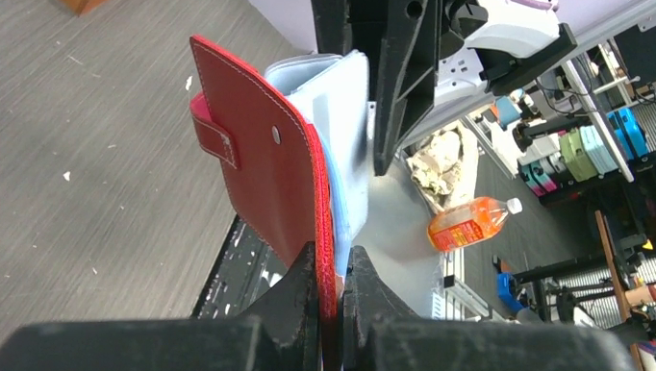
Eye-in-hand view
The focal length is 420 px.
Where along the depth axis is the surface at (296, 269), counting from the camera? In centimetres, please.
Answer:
11.2
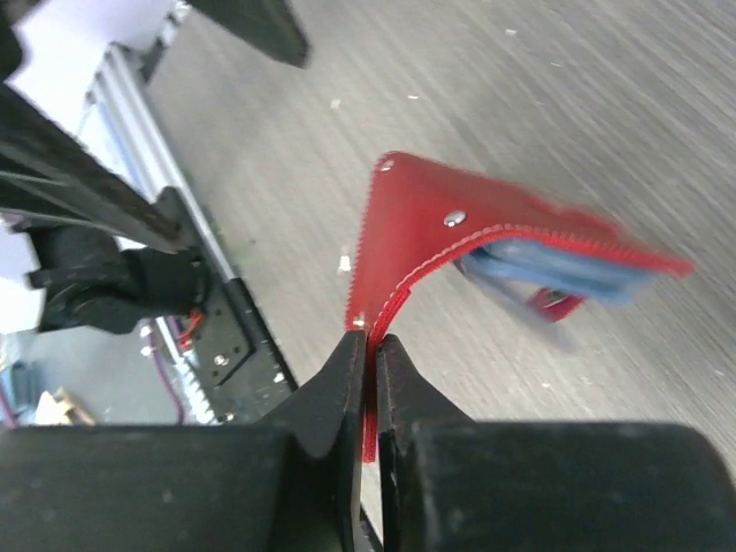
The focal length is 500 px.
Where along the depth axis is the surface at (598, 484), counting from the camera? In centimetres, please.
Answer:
3.1
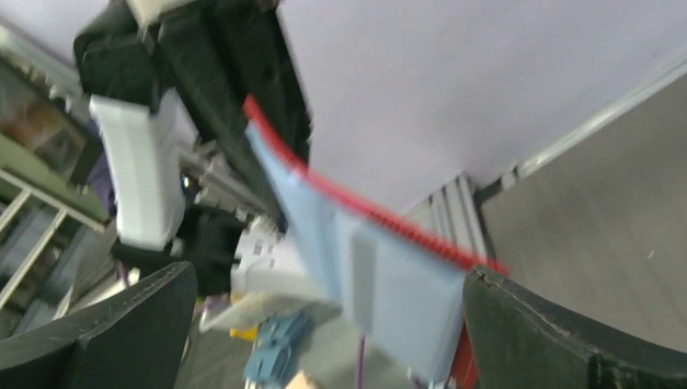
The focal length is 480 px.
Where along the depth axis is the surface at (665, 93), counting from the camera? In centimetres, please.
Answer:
60.9
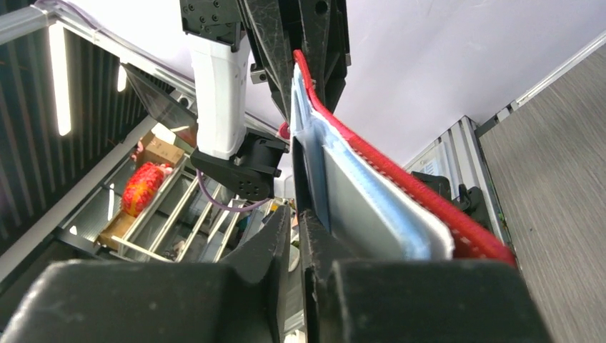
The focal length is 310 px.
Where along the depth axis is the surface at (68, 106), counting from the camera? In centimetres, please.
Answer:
285.9
